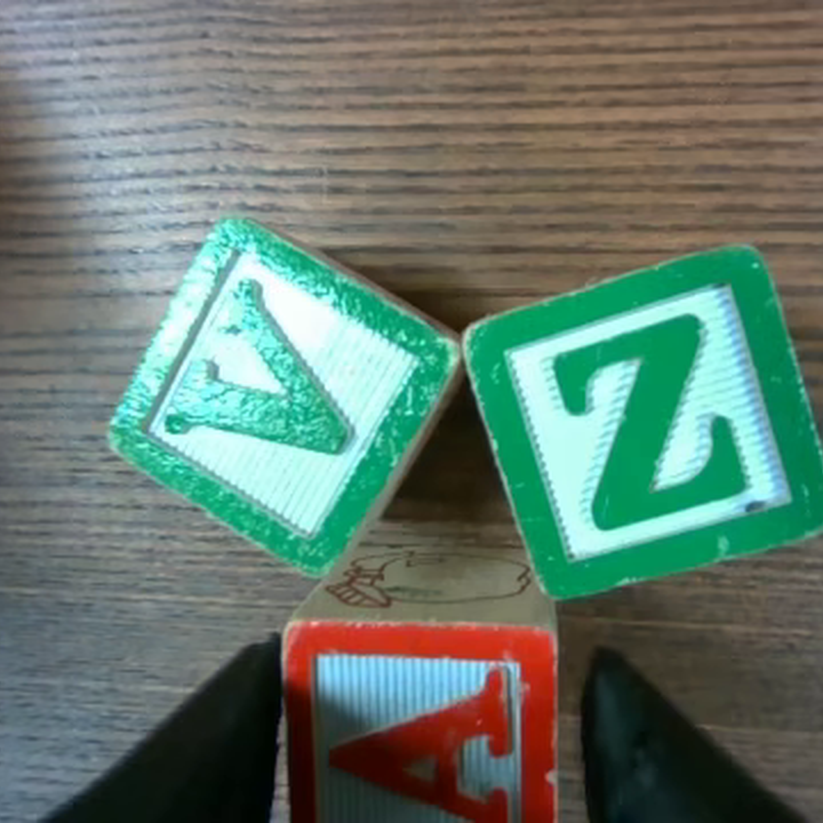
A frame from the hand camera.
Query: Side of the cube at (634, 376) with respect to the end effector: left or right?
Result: Right
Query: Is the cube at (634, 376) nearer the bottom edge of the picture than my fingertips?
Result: No
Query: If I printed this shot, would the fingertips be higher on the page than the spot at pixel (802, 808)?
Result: Yes
